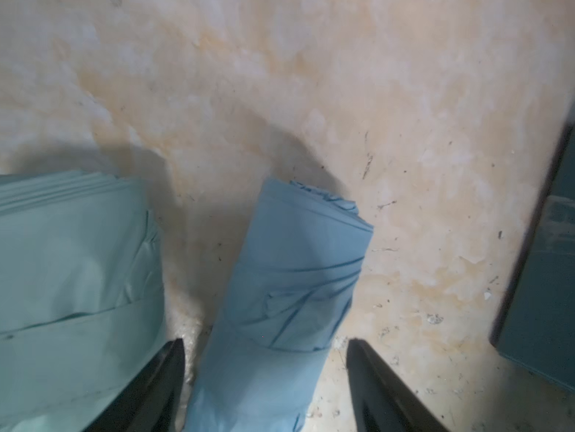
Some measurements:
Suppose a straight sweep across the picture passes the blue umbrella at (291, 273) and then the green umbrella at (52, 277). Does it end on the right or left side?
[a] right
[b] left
b
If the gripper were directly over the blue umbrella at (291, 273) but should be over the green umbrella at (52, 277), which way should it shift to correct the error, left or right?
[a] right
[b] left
b
